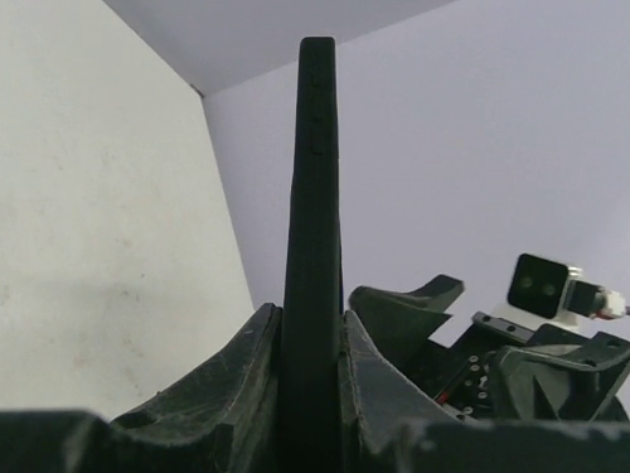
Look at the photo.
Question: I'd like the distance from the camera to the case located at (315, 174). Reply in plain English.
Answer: The case located at (315, 174) sits 14 cm from the camera.

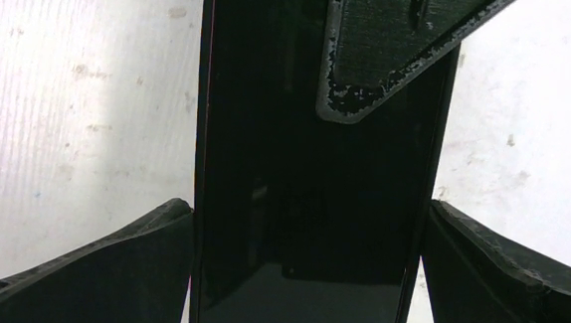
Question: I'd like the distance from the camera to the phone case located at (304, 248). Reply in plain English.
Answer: The phone case located at (304, 248) sits 14 cm from the camera.

